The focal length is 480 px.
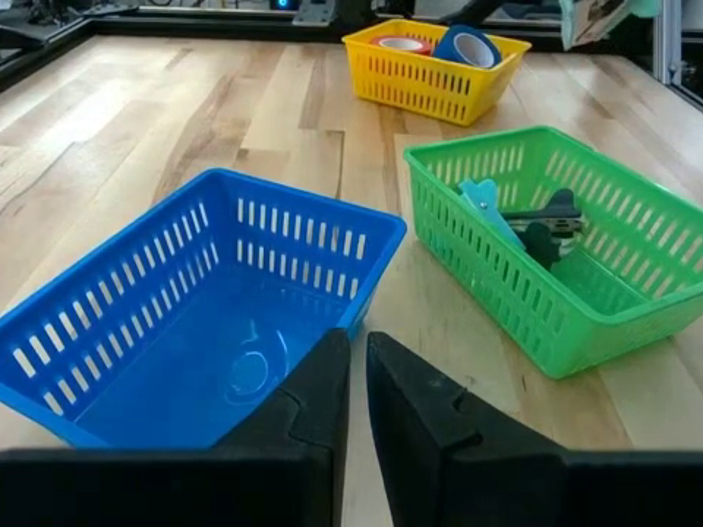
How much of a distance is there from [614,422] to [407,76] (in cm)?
35.7

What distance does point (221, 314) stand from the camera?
0.835 feet

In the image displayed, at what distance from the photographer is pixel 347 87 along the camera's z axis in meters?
0.547

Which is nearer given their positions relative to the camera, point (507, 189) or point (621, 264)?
point (621, 264)

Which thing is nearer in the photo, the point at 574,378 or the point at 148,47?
the point at 574,378

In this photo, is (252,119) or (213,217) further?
(252,119)

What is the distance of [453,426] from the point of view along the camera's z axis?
6.4 centimetres

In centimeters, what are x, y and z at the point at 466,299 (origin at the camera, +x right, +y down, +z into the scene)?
(6.6, 2.1, 28.1)

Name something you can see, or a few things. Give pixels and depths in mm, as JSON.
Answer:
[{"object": "blue basket", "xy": [135, 352], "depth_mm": 225}, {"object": "tape rolls", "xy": [460, 41], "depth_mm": 459}, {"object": "yellow basket", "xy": [429, 88], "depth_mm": 462}]

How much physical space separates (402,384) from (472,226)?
181 mm

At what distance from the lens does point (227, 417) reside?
207mm

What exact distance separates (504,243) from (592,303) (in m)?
0.096

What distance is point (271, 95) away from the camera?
0.512 meters

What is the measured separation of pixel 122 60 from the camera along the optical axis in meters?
0.588

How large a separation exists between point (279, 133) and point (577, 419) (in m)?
0.337

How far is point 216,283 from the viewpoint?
0.884 feet

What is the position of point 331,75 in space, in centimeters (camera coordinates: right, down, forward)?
(-2.5, -22.7, 57.3)

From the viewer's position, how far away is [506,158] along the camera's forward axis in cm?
32.3
